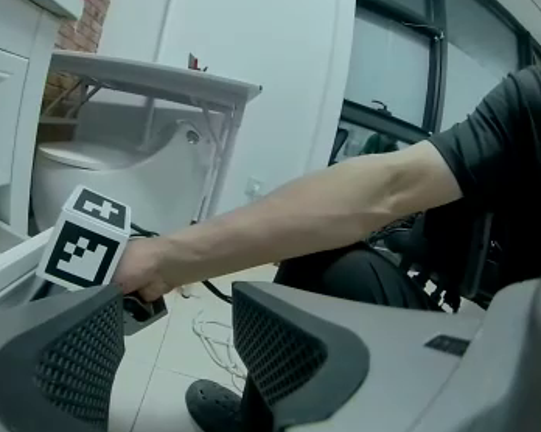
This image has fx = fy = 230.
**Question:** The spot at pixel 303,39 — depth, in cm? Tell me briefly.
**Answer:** The spot at pixel 303,39 sits 104.5 cm from the camera.

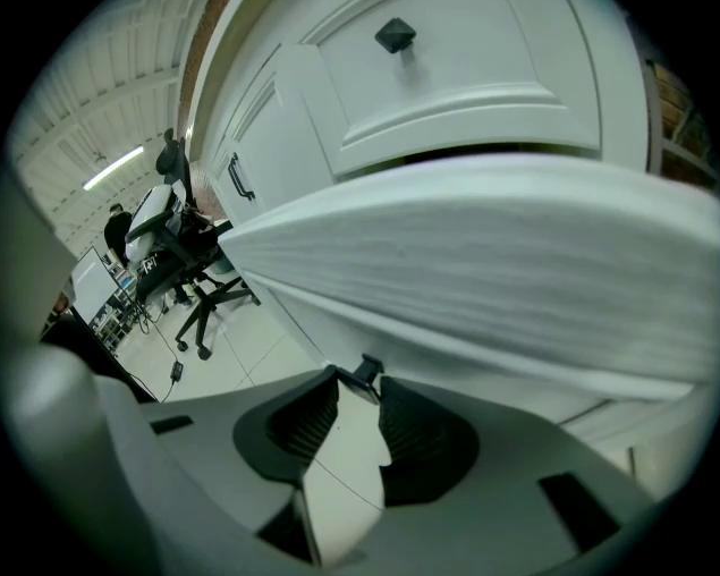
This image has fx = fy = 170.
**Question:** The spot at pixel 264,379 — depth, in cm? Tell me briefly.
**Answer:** The spot at pixel 264,379 sits 49.7 cm from the camera.

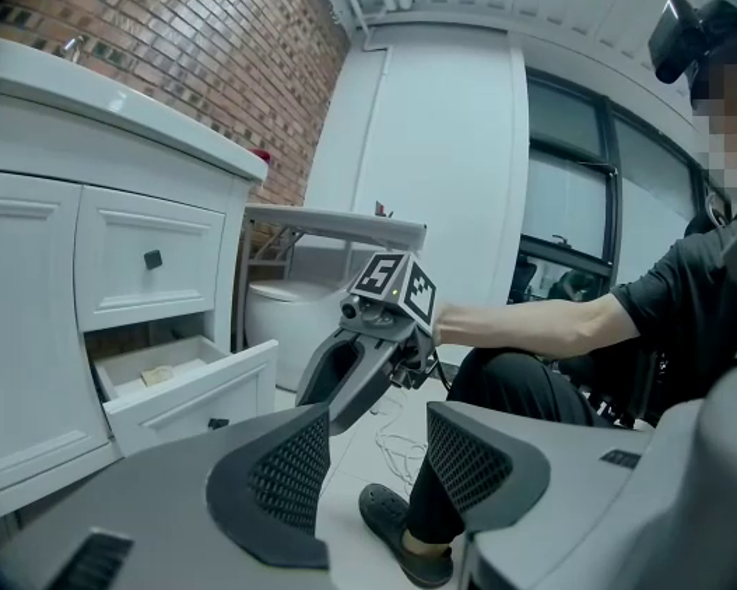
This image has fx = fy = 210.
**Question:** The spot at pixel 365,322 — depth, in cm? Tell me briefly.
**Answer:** The spot at pixel 365,322 sits 22.4 cm from the camera.

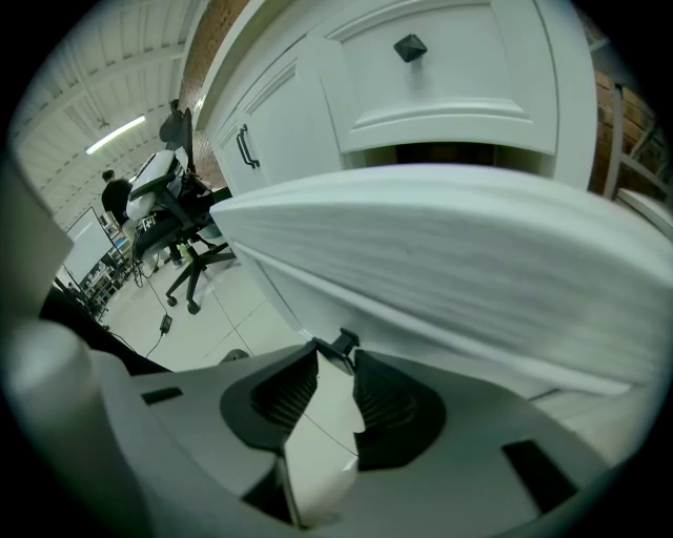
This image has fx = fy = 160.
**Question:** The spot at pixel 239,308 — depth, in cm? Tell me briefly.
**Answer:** The spot at pixel 239,308 sits 63.5 cm from the camera.

